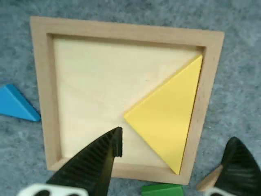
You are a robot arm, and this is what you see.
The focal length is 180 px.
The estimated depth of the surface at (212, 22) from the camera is twelve centimetres.
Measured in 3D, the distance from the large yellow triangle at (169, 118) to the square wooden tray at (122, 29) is seven centimetres.
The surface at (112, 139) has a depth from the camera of eleven centimetres.
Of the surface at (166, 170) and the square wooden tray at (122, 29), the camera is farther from the surface at (166, 170).
